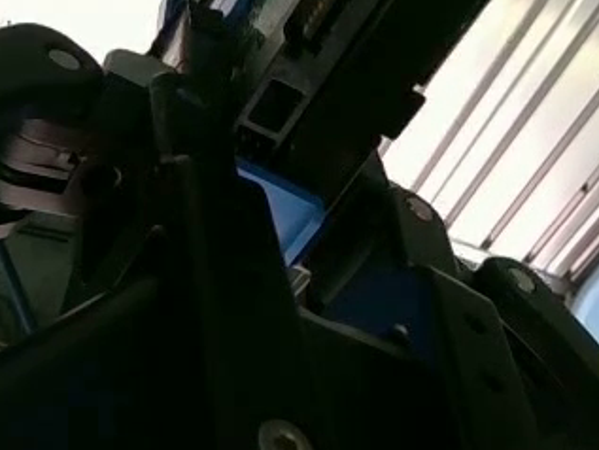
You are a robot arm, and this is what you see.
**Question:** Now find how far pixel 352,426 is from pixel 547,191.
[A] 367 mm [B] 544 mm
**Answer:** B

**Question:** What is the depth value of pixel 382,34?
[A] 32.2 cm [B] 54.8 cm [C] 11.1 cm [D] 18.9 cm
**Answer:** C

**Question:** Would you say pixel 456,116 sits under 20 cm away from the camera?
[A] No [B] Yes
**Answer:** A

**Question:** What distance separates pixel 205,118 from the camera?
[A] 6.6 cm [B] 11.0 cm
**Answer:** B

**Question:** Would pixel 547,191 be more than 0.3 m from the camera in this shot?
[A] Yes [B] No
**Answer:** A

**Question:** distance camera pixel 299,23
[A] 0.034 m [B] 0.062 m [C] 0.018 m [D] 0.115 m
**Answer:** D

